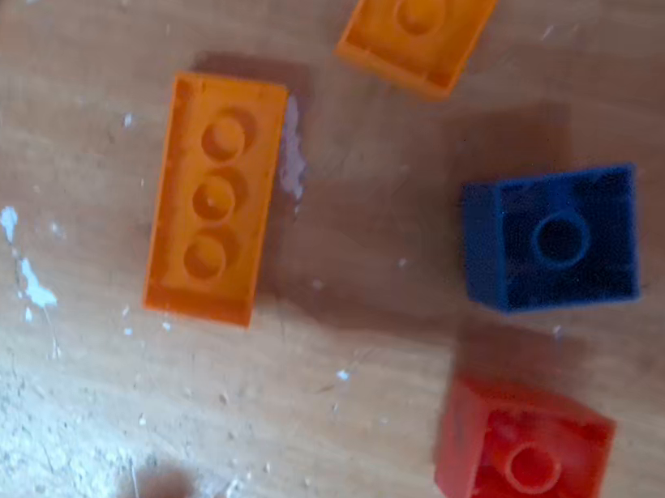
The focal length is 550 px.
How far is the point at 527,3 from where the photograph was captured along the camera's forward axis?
184 mm

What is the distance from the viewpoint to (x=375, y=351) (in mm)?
182

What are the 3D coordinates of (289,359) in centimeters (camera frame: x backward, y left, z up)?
(-17.7, 1.4, -3.2)

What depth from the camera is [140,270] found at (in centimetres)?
16.4

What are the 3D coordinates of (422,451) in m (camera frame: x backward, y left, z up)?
(-0.188, -0.025, -0.059)

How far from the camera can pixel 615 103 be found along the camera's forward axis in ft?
0.627

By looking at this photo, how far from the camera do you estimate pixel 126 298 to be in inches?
6.44

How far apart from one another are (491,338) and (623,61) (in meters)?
0.080

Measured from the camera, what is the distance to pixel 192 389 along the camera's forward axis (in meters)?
0.170

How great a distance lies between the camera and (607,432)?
0.172m

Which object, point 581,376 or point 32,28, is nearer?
point 32,28

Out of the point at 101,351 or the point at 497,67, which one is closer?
the point at 101,351

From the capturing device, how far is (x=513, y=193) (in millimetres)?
168

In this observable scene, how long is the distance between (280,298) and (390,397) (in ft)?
0.146

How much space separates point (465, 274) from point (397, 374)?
0.034 m

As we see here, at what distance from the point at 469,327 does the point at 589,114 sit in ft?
0.213

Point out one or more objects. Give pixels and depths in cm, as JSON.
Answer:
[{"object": "red brick", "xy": [525, 461], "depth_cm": 17.4}, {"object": "blue brick", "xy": [551, 236], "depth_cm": 17.1}, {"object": "long orange brick", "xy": [214, 200], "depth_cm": 15.8}]
